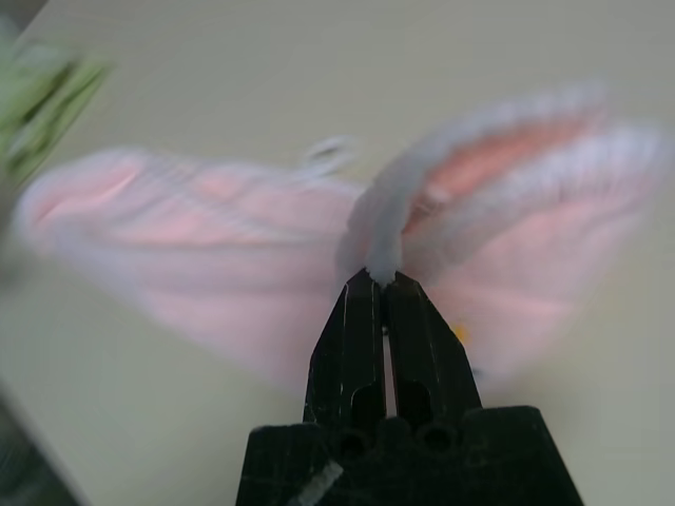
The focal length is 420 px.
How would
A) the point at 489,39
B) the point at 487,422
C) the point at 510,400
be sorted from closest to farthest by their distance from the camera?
the point at 487,422, the point at 510,400, the point at 489,39

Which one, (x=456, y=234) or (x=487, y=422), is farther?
(x=456, y=234)

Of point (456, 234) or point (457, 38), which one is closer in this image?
point (456, 234)

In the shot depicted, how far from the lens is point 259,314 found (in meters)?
0.216

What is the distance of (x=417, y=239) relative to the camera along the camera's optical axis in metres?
0.178

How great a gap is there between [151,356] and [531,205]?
0.681 ft

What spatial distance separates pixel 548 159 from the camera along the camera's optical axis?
0.179m

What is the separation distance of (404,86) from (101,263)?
0.742 feet

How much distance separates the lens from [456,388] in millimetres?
81

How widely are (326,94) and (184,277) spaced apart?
0.503ft

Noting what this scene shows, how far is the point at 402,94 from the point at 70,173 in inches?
9.82

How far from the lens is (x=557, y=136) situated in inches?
7.44

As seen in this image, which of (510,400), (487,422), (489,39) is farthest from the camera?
(489,39)

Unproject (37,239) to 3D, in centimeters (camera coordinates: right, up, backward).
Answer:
(-21.5, 1.0, -30.0)

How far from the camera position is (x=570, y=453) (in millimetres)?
158

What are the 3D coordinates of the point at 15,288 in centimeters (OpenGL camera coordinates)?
(-21.9, -2.4, -28.4)

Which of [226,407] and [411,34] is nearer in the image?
[226,407]

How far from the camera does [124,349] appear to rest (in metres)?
0.236

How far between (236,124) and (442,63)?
144mm

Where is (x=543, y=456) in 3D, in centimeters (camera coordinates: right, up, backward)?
(3.0, -2.9, -5.9)

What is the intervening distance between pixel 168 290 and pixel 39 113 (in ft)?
0.887

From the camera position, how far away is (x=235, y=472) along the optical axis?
189mm

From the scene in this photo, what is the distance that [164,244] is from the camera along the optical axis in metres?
0.252
